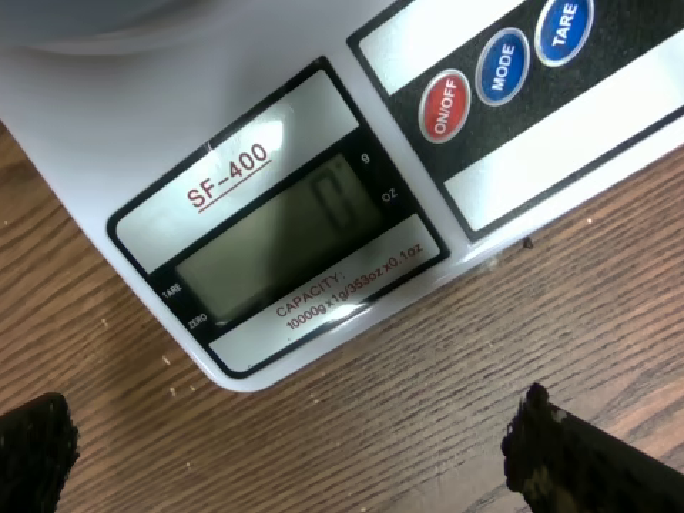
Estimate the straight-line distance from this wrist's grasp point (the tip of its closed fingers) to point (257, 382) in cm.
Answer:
3.6

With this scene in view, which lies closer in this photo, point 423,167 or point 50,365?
point 423,167

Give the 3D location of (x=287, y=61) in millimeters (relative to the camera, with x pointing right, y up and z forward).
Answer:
(-12, 43, 102)

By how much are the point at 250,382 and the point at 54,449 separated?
0.052m

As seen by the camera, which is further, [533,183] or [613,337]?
[613,337]

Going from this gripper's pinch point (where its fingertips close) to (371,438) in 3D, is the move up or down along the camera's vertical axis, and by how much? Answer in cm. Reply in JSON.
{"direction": "down", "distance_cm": 2.3}

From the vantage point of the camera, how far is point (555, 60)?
10.5cm

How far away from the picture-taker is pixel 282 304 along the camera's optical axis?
12.0 centimetres

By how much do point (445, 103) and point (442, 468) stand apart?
10.9 cm

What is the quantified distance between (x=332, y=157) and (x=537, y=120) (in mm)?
47

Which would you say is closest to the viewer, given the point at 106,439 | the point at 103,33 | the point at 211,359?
the point at 103,33

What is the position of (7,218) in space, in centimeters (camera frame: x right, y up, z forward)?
(-10.4, 1.2, 13.4)

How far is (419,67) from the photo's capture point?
0.340 feet

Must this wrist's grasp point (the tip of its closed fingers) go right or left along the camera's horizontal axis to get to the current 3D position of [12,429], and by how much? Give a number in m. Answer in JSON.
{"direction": "left", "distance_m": 0.045}

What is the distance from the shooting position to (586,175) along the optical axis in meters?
0.113

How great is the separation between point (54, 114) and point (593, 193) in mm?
129

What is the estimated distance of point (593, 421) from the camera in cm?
14.3

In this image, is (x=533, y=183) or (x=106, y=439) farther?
(x=106, y=439)

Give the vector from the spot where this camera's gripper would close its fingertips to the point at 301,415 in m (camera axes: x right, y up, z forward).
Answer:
(-0.003, -0.016, 0.051)

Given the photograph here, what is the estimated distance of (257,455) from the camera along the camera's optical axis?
0.149m

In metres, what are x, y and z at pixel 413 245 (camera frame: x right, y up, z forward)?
(0.017, 0.003, 0.116)

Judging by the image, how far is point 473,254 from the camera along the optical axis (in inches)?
4.64

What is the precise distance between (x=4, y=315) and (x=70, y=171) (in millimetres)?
69

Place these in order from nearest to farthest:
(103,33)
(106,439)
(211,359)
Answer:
(103,33)
(211,359)
(106,439)

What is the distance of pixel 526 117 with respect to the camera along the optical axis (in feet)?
0.355

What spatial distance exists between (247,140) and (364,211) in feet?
0.107

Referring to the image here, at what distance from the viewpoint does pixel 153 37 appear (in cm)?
10.0
